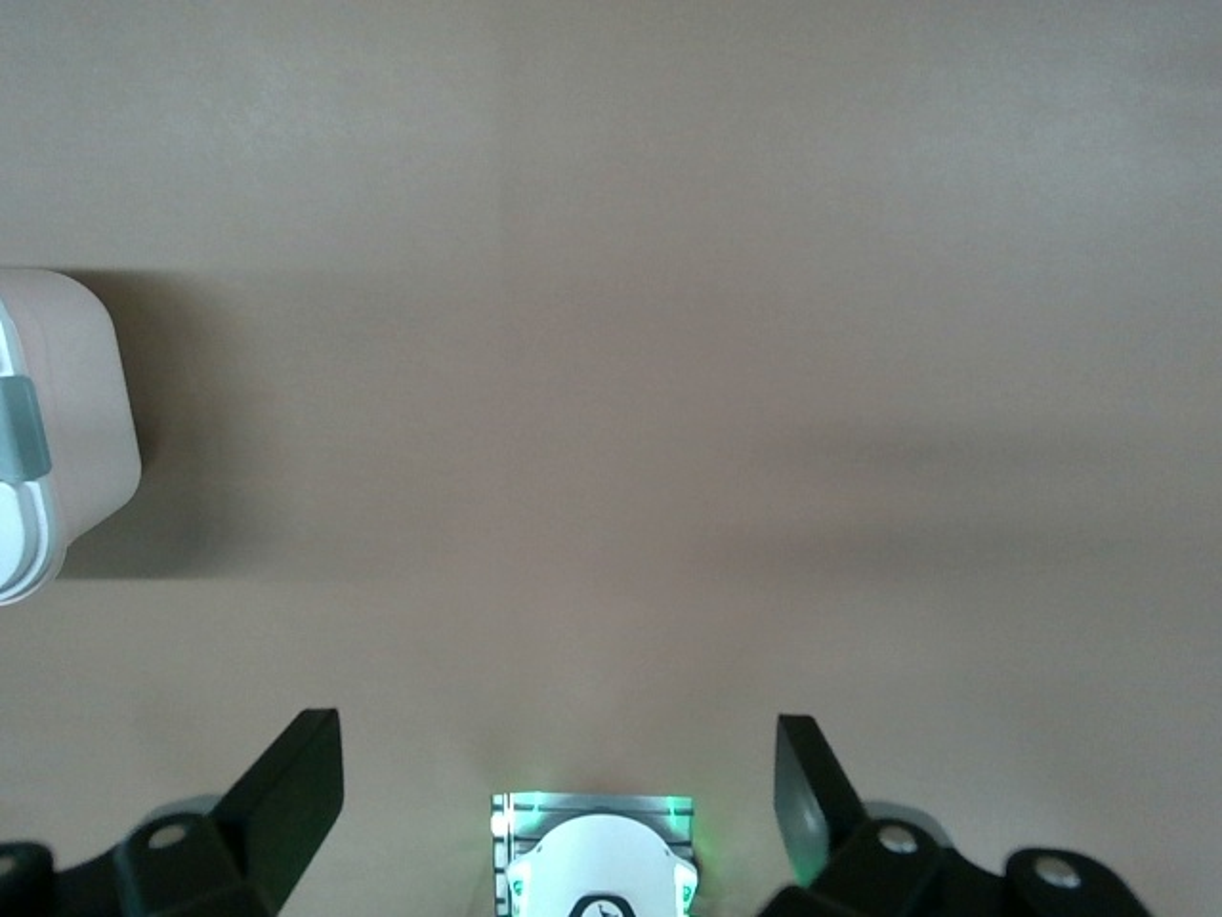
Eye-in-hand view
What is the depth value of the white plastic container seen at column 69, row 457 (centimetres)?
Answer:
50.9 centimetres
